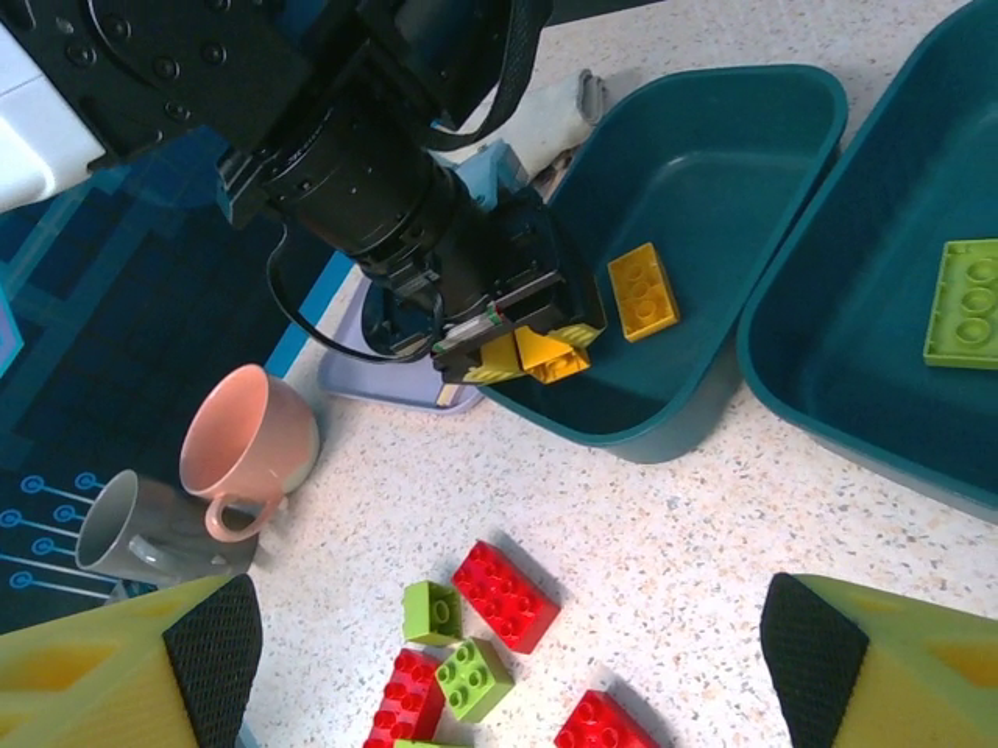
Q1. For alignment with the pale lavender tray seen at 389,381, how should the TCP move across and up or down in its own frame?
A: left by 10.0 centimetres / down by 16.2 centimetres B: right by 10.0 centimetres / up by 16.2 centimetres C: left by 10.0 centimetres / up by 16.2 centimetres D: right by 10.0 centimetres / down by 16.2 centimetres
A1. A

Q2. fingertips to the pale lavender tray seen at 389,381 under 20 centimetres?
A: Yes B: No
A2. B

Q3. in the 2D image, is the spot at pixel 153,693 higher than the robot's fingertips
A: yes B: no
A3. B

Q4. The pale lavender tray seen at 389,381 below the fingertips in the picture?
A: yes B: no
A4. B

